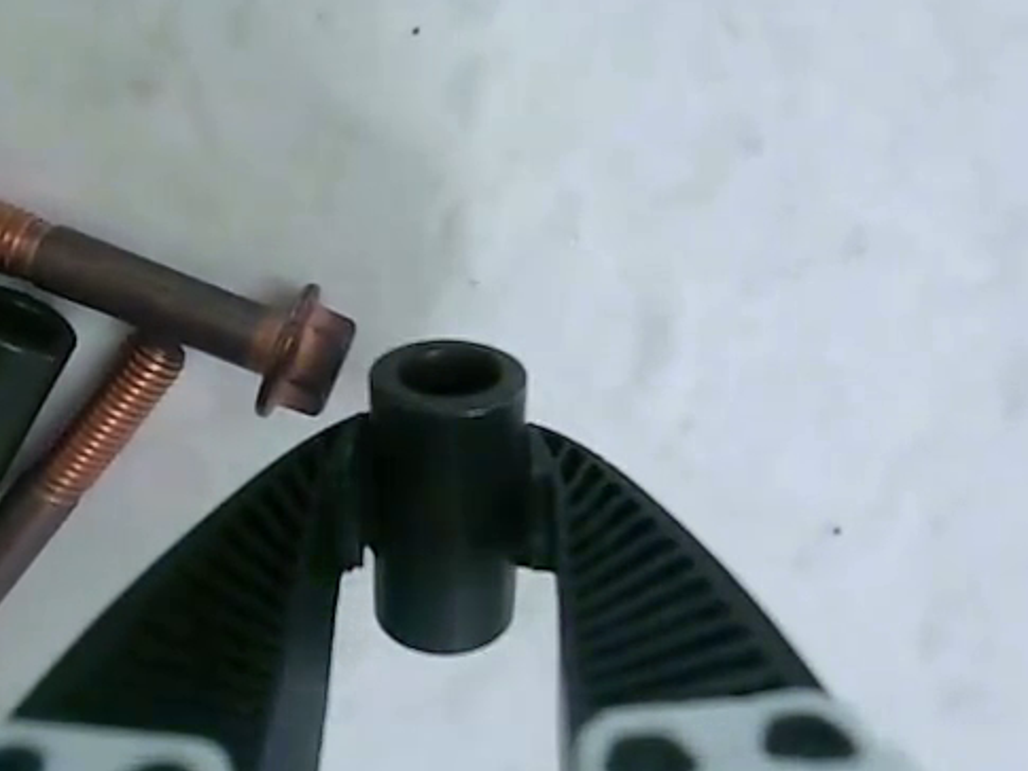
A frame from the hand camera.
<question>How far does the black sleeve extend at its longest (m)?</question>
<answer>0.040 m</answer>
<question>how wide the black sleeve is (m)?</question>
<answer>0.021 m</answer>
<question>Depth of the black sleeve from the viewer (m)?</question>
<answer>0.115 m</answer>
